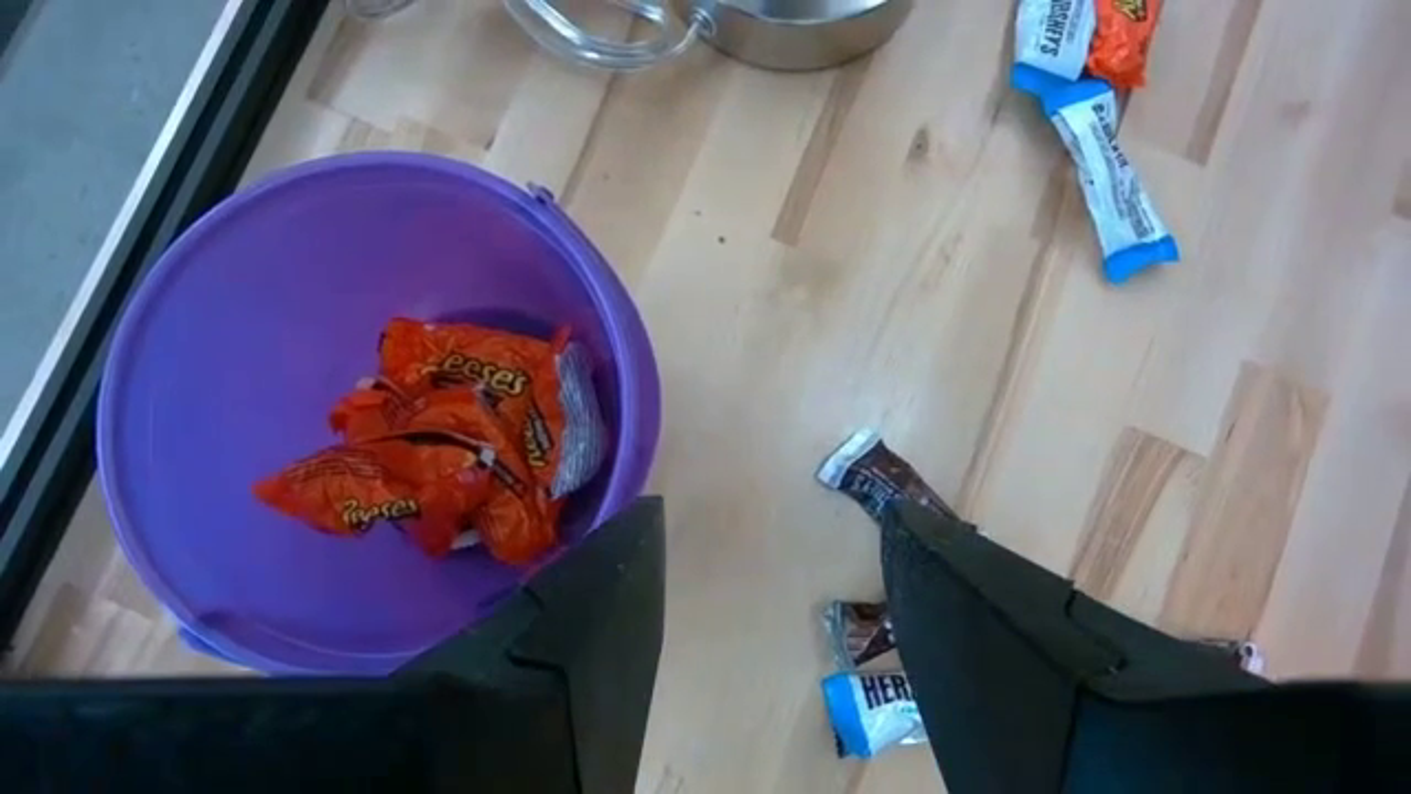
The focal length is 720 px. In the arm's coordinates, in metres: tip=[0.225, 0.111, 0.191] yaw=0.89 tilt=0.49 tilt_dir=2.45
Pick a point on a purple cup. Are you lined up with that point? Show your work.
Purple cup: pixel (640, 398)
Where the gripper would land: (735, 514)
Error right in the image ~ -0.030 m
Error up in the image ~ 0.034 m
Image right, in the arm's axes = (cos(yaw), sin(yaw)) = (cos(0.89), sin(0.89)) = (0.629, 0.777)
Image up, in the arm's axes = (-sin(yaw), cos(yaw)) = (-0.777, 0.629)
Move = error right * image right + error up * image up = -0.030 * (0.629, 0.777) + 0.034 * (-0.777, 0.629) = (-0.045, -0.002) m
Target = tip + move = (0.225, 0.111) + (-0.045, -0.002) = (0.180, 0.109) m
Distance to move = sqrt((-0.045)**2 + (-0.002)**2) = 0.045 m
Lined up (within 0.02 m)? 0.045 >= 0.02, so no
